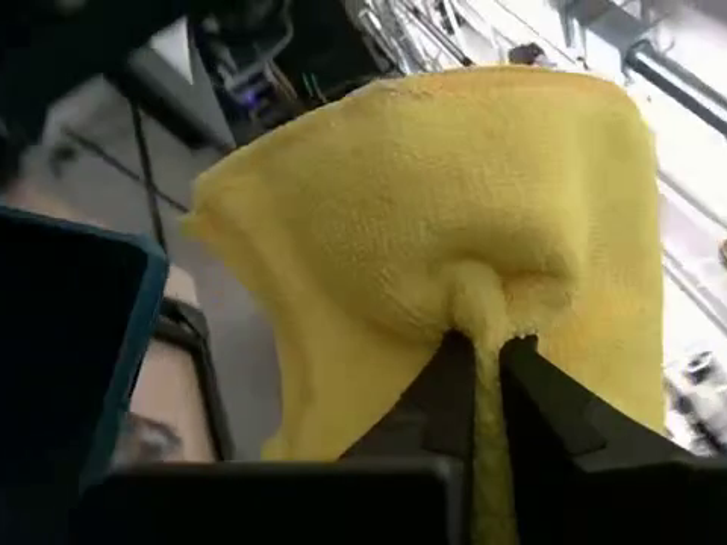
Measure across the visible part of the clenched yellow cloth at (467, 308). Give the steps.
True span ≈ 8.7 cm
Edges: (275, 327), (662, 289)
Apparent span = √((662 - 275)² + (327 - 289)²) = 389 px
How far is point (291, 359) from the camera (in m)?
0.109
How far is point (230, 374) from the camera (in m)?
0.792
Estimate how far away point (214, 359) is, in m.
0.772
